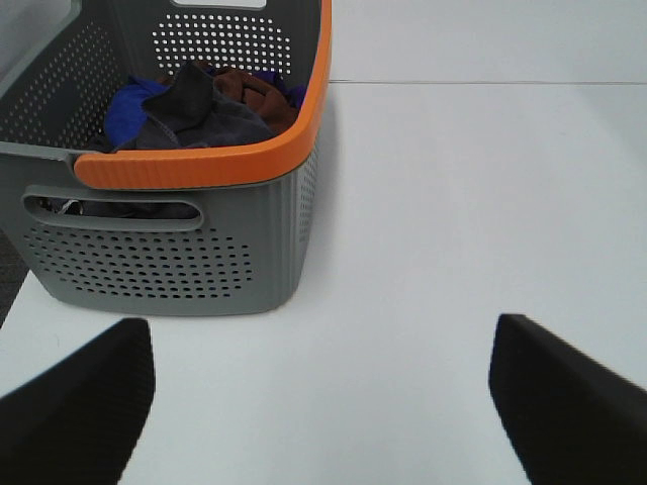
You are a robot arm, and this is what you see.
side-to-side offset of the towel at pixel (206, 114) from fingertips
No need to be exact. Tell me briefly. Should be 11 centimetres to the left.
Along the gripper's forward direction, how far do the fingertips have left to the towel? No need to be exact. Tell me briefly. 41 centimetres forward.
